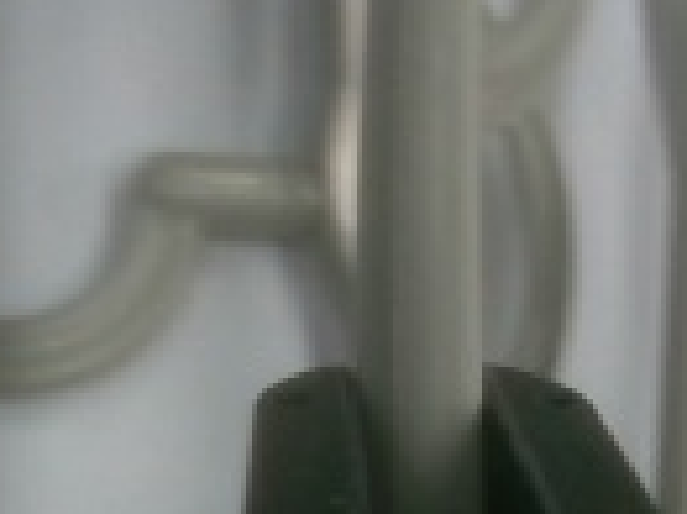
Next: pixel (13, 500) or pixel (616, 180), which is closer to the camera?
=> pixel (13, 500)
Between pixel (673, 44) and the grey bar seen at (416, 154), what's the distance, in mm?
=> 181
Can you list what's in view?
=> Grey bars, some of them curved, a pale background and dark gripper fingers.
Please report the distance between the lens and the grey bar seen at (416, 154). Answer in mm.
=> 98
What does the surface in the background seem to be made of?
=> I can't tell for sure, because it's only a blurry, pale grey surface.
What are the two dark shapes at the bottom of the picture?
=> They look like the fingers of my gripper.
Guess how far pixel (558, 49) is from the lens. Answer in mm.
=> 245
